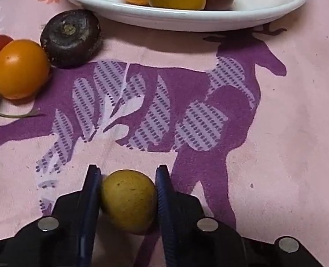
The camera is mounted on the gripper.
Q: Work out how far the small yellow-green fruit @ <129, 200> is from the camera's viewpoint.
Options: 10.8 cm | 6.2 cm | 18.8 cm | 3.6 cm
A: 10.8 cm
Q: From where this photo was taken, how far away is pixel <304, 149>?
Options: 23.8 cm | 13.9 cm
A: 13.9 cm
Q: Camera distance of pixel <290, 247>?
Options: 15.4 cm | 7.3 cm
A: 7.3 cm
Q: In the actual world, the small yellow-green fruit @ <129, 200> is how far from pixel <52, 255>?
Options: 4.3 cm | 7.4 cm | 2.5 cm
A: 4.3 cm
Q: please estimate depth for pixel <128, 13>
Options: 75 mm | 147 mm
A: 147 mm
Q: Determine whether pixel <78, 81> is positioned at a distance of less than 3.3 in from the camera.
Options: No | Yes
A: No
